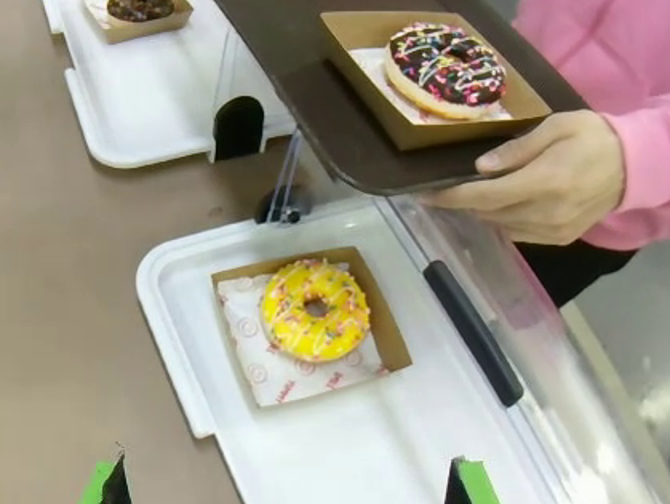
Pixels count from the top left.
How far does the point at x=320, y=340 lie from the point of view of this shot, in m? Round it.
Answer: 0.48m
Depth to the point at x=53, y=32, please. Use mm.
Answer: 660mm
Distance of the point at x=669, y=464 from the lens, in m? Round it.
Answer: 1.63m
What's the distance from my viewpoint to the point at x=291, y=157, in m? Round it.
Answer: 0.47m
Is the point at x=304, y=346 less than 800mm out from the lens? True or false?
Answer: true
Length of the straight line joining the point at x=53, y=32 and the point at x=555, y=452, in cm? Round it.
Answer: 73cm
